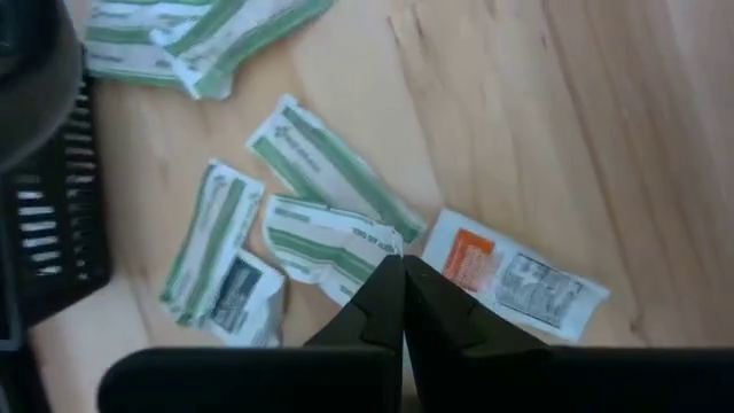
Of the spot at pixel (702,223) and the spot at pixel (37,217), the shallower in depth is the spot at pixel (702,223).
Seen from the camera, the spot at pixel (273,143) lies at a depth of six inches.
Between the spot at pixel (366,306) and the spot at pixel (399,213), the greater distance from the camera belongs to the spot at pixel (399,213).
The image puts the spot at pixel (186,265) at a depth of seven inches.
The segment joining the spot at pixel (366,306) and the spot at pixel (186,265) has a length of six inches.
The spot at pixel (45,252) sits seven inches from the camera.
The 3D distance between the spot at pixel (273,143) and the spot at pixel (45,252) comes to five inches.
